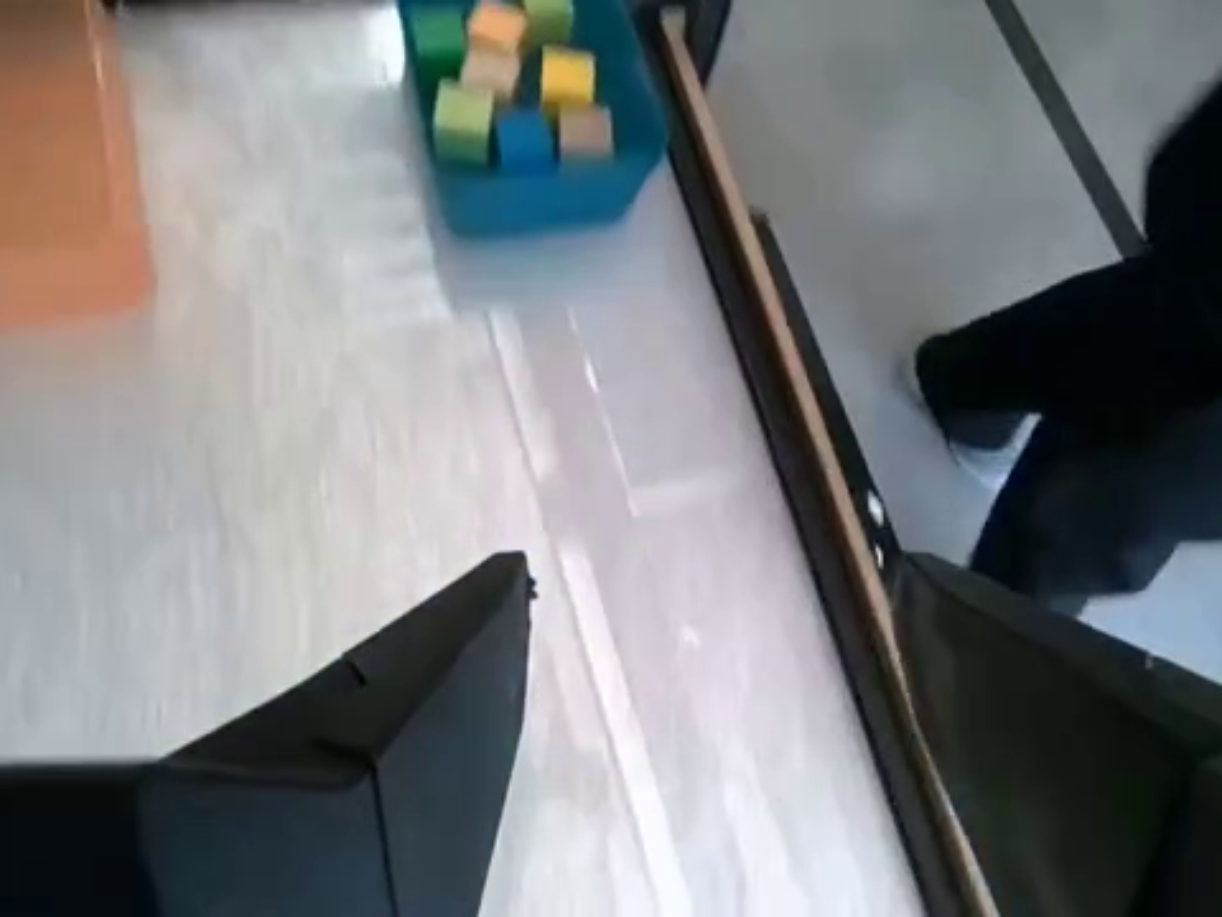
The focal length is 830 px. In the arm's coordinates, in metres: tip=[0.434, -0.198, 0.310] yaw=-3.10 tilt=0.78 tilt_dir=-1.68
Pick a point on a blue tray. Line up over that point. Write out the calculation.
Blue tray: at (528, 105)
Spot straight below the gripper: (545, 754)
Gap right in the picture ≈ -0.026 m
Gap up in the picture ≈ 0.353 m
Picture right, in the arm's axes = (cos(yaw), sin(yaw)) = (cos(-3.10), sin(-3.10)) = (-0.999, -0.042)
Picture up, in the arm's axes = (-sin(yaw), cos(yaw)) = (0.042, -0.999)
Move = gap right · picture right + gap up · picture up = -0.026 · (-0.999, -0.042) + 0.353 · (0.042, -0.999) = (0.041, -0.352) m
Goal = tip + move = (0.434, -0.198) + (0.041, -0.352) = (0.475, -0.550) m
Length of the move = √(0.041² + (-0.352)²) = 0.354 m
Already lined up (within 0.02 m)? 0.354 ≥ 0.02, so no
